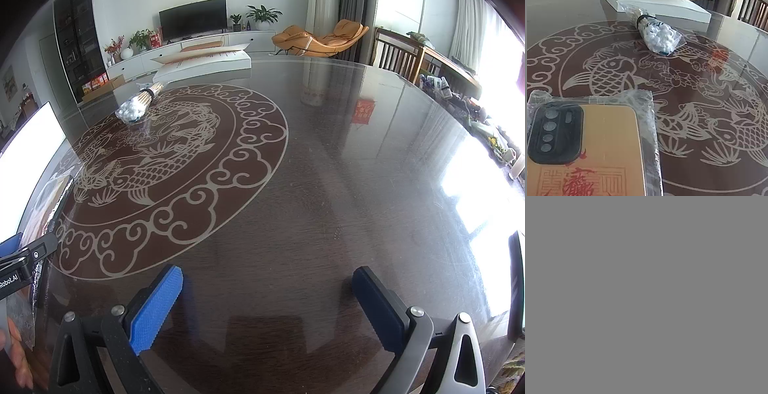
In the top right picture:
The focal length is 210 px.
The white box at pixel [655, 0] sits 39 centimetres from the camera.
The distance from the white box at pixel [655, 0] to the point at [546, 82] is 30 centimetres.
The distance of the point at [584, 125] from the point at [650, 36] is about 15 centimetres.
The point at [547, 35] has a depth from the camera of 25 centimetres.
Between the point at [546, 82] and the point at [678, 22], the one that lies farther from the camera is the point at [678, 22].
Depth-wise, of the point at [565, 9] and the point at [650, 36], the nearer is the point at [650, 36].
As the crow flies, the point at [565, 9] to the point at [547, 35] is 12 centimetres.
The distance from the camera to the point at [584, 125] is 11 centimetres.
